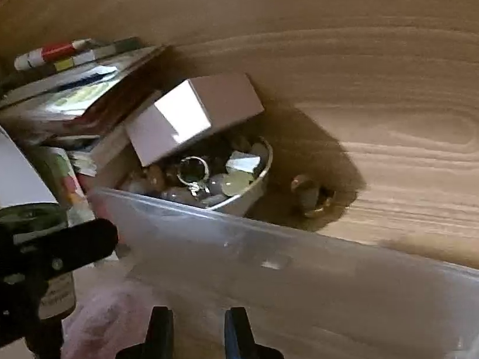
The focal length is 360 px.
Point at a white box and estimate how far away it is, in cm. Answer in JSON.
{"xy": [201, 107], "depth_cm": 20.2}
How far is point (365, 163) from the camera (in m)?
0.243
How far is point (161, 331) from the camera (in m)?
0.100
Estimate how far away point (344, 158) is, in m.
0.250
